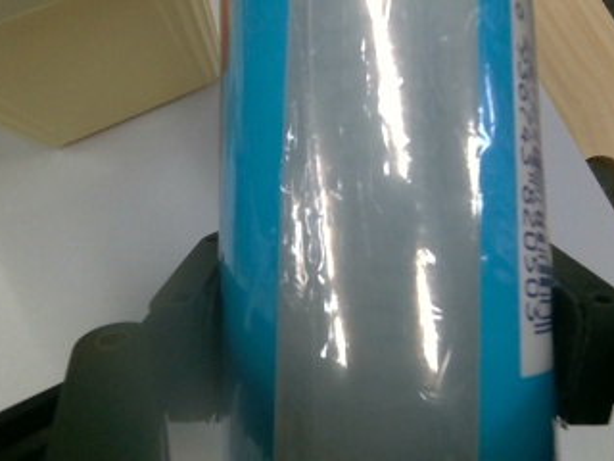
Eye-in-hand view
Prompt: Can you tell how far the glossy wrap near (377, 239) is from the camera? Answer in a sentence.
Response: Seen from the camera, the glossy wrap near (377, 239) lies at a depth of 6.7 cm.

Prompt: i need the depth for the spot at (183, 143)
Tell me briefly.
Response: The spot at (183, 143) is at a depth of 29.1 cm.

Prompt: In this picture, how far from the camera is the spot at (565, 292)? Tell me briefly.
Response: The spot at (565, 292) is at a depth of 7.3 cm.

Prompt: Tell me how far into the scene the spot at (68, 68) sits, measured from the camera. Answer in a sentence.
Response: From the viewpoint of this photo, the spot at (68, 68) is 21.2 cm away.

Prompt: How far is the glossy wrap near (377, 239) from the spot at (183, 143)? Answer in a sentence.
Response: The spot at (183, 143) lies at a distance from the glossy wrap near (377, 239) of about 25.1 cm.

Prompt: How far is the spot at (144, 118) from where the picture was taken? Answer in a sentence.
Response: The z-distance from the camera to the spot at (144, 118) is 29.4 cm.

